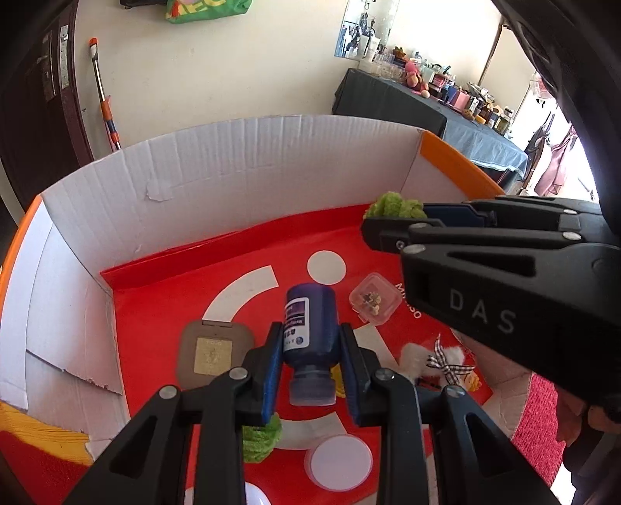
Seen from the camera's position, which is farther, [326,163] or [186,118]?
[186,118]

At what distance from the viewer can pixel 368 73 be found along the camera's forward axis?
0.857 metres

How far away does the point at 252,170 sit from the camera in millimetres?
136

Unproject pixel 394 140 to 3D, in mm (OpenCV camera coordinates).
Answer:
(63, -98, 154)

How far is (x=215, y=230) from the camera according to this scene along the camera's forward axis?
6.18 inches

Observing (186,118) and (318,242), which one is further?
(186,118)

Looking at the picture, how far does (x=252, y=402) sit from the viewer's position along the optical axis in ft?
0.222

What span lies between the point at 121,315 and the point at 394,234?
19.2cm

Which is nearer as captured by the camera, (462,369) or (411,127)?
(462,369)

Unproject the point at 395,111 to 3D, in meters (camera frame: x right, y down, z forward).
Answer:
(0.343, -0.641, 0.764)

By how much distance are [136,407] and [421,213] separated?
0.214 m

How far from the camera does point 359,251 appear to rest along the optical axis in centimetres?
20.6

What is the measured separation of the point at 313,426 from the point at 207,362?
74mm

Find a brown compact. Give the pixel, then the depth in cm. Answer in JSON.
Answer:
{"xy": [215, 351], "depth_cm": 12.4}

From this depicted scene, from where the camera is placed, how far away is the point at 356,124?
0.447ft

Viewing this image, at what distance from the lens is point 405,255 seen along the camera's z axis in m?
0.061

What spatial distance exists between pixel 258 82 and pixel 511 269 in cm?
121.3

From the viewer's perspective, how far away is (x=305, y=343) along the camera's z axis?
0.097 metres
